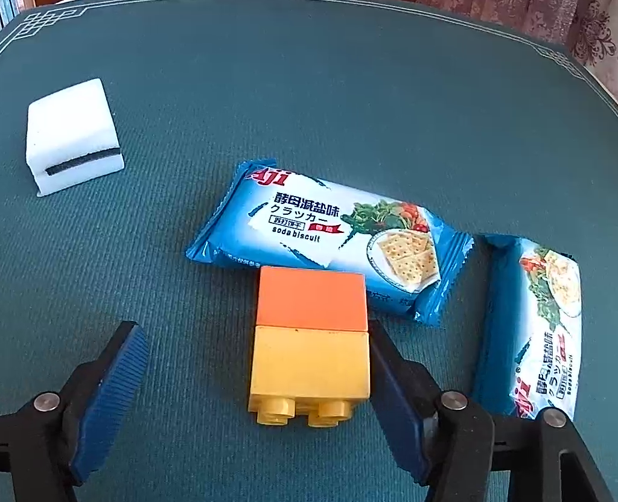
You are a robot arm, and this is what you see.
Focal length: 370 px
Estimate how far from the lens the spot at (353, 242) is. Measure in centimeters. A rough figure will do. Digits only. 13
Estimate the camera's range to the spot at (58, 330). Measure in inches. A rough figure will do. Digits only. 4
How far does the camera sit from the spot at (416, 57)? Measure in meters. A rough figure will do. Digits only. 0.28
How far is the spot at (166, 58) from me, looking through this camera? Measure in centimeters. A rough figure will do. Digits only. 23
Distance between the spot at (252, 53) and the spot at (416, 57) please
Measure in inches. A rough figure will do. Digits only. 5
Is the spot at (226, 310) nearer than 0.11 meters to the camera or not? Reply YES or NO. NO.
